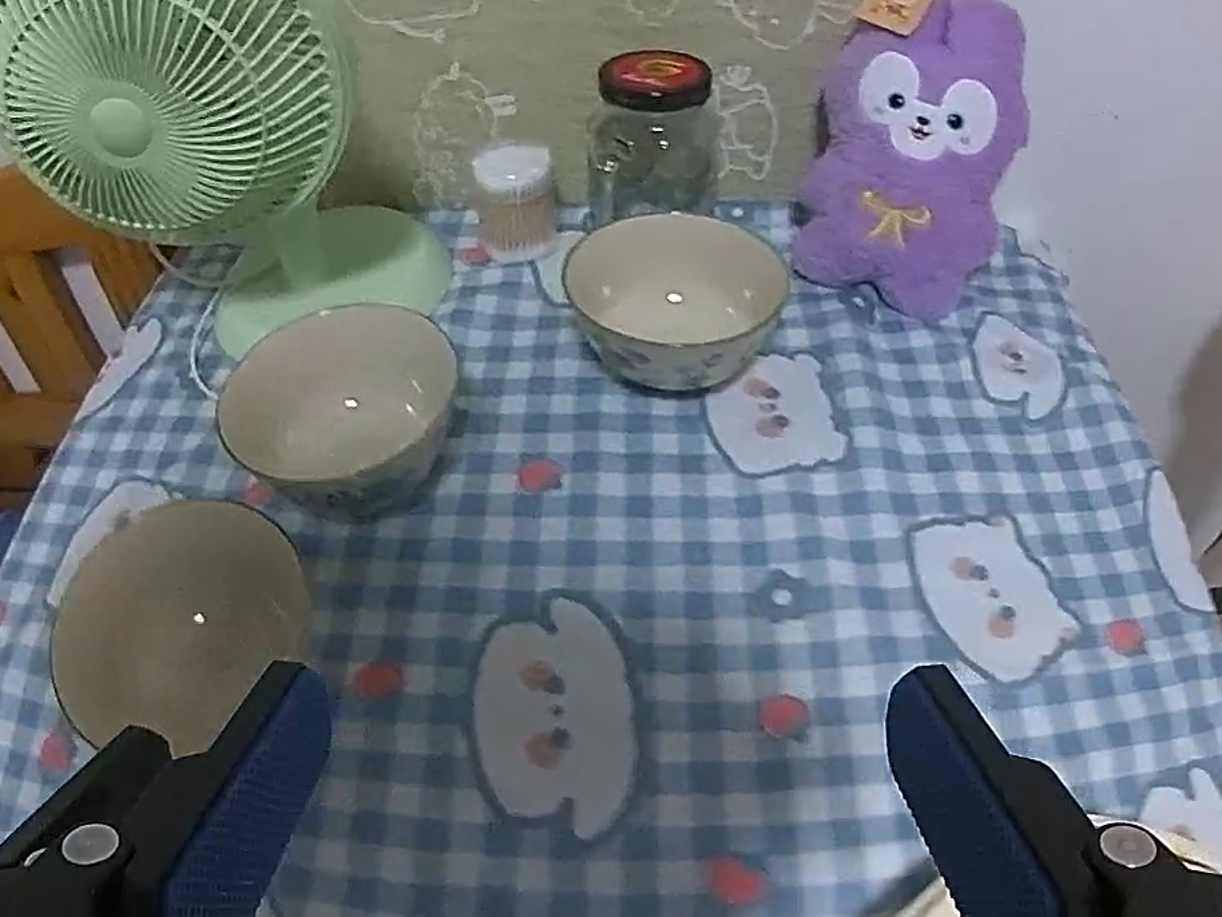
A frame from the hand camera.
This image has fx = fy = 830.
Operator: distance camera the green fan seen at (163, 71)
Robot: It's roughly 30.0 cm from the lens.
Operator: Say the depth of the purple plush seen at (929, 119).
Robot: Estimated at 45.5 cm.
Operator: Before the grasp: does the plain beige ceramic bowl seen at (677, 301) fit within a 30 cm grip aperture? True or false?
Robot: True
